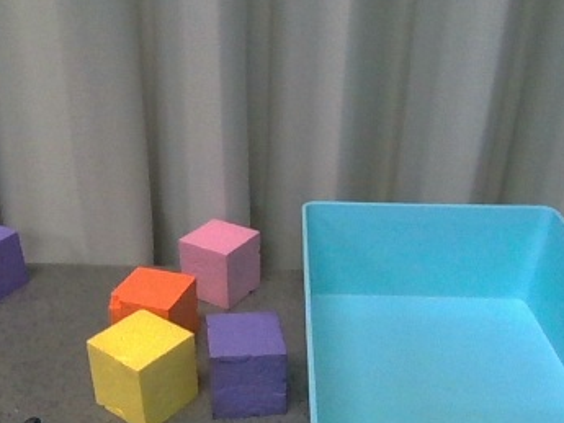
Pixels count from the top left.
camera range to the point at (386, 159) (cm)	73.3
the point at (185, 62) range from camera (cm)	65.2
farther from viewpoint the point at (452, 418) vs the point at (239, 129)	point at (239, 129)
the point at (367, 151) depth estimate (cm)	71.7
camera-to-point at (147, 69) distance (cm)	66.9
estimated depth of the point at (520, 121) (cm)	71.1
